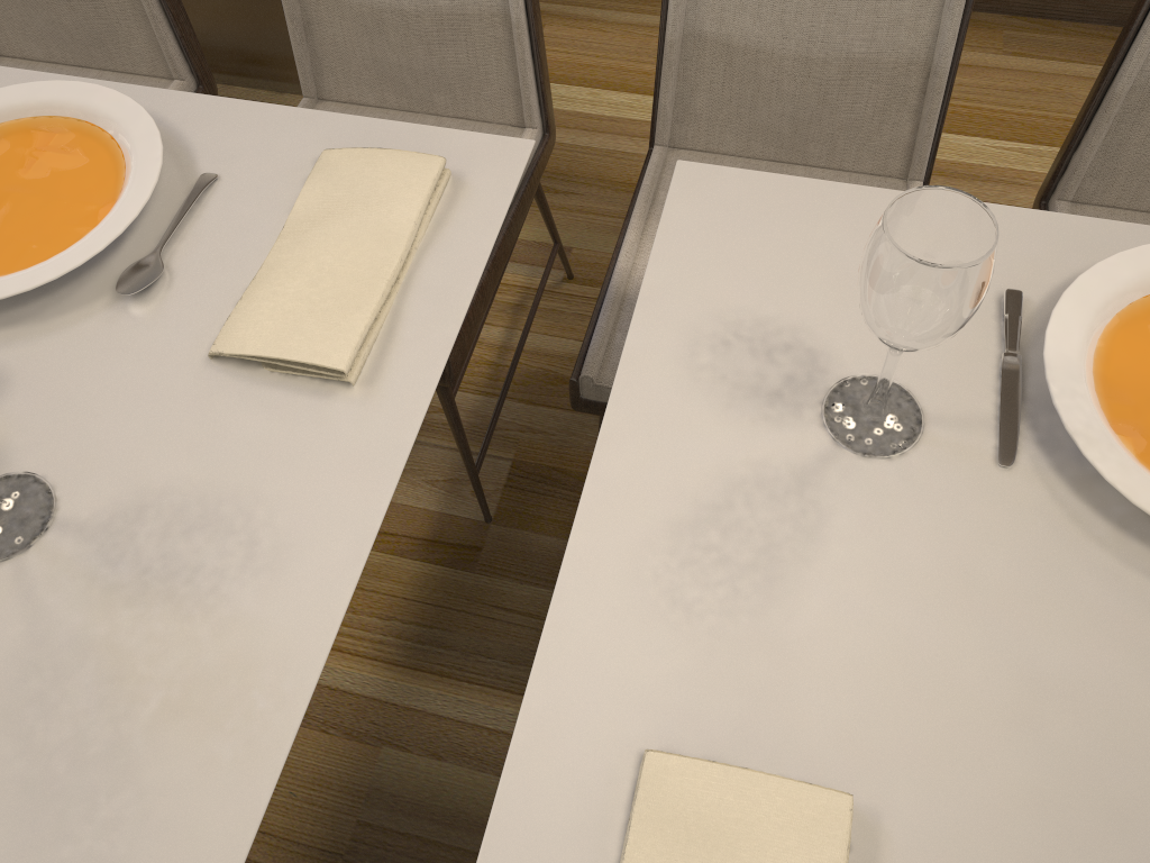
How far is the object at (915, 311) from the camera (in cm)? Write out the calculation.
Opposite edges: (948, 188), (876, 457)
Physical size ~ 20.8 cm
Apparent size = sqrt((948 - 876)**2 + (457 - 188)**2) = 278 px
Focal length ~ 1000 px
Distance from the camera = focal length * physical size / apparent size = 1000 * 20.8 / 278 = 74.8 cm
